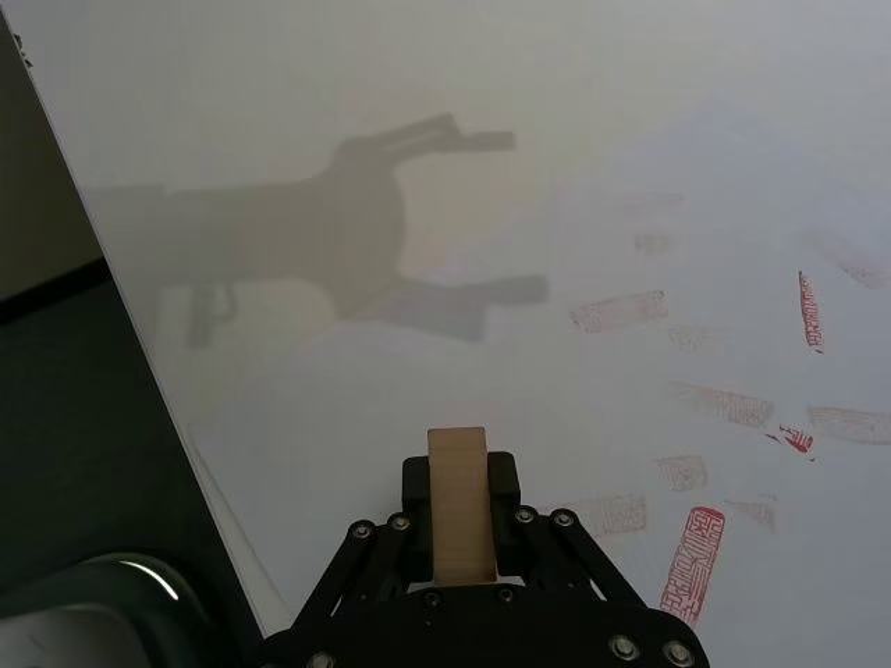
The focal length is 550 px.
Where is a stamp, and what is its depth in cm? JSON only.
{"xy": [685, 590], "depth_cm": 17.7}
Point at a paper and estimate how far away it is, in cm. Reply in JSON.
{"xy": [710, 219], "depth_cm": 23.7}
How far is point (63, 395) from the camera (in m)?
1.04
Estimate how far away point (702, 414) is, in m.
0.20
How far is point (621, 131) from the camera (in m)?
0.26
